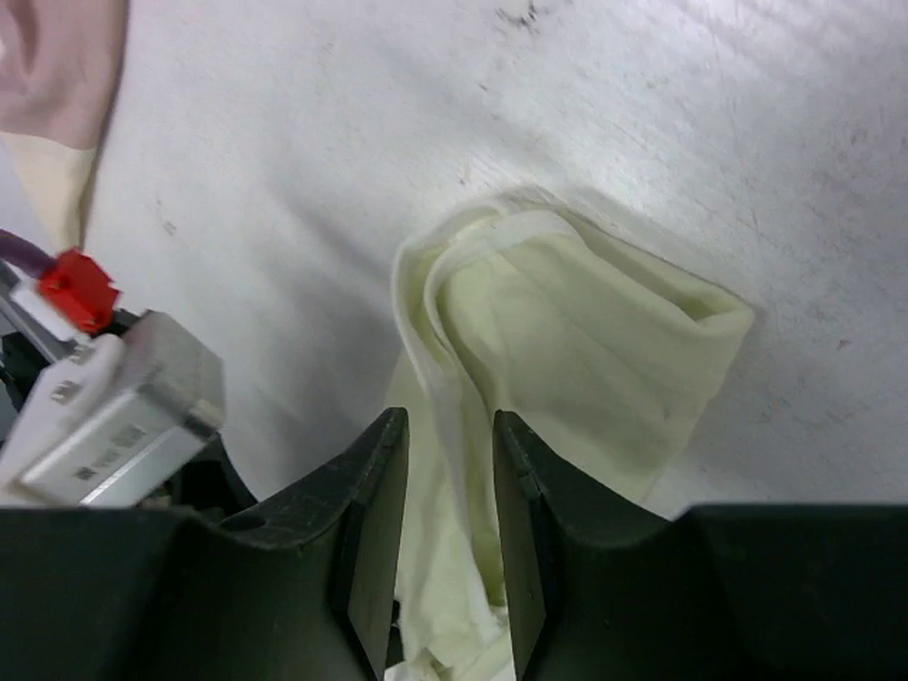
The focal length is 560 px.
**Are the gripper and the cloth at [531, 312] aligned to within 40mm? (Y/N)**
Y.

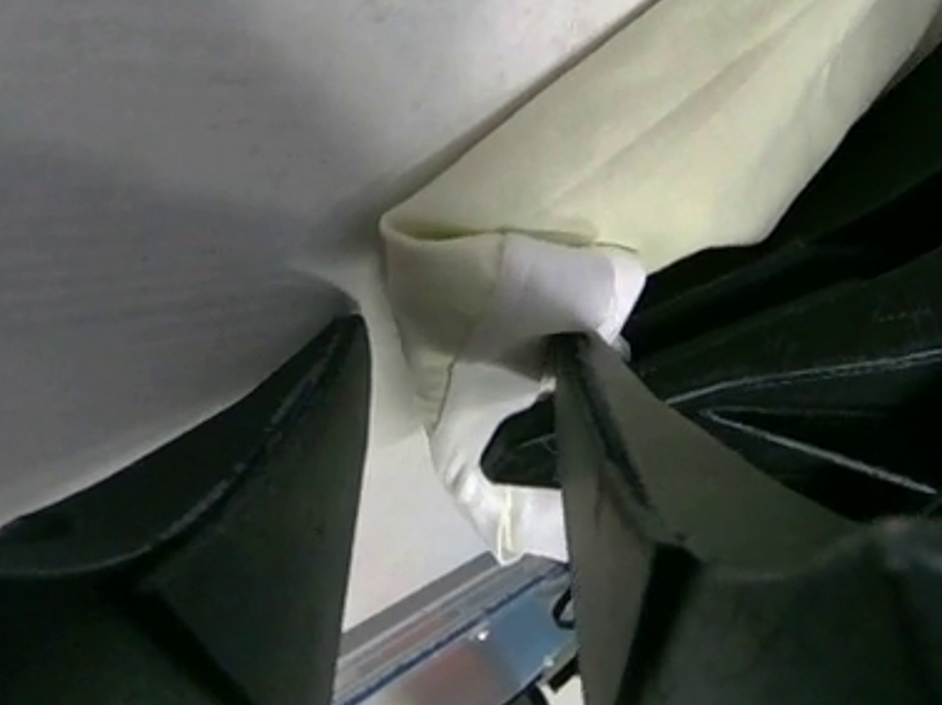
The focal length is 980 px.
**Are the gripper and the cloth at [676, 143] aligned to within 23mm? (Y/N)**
N.

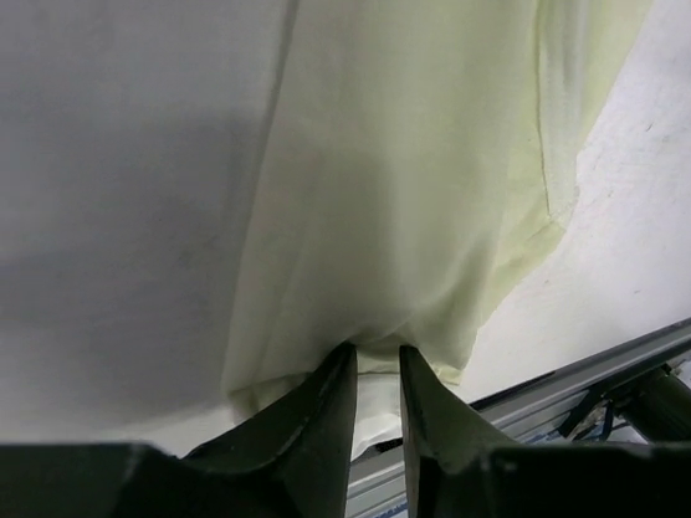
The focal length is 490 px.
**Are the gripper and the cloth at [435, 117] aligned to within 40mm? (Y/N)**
N.

